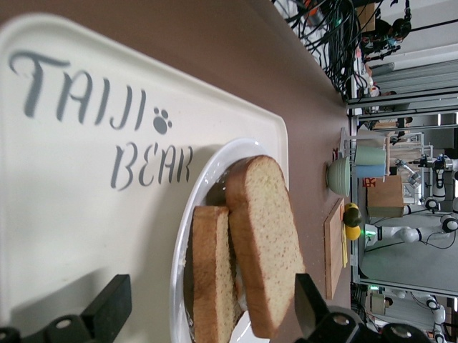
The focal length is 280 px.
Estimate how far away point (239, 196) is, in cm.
21.6
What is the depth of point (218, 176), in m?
0.228
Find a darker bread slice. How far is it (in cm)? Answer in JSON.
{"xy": [261, 219], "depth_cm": 22.9}
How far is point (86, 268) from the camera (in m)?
0.153
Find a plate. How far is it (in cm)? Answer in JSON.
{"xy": [240, 148], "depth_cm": 24.9}
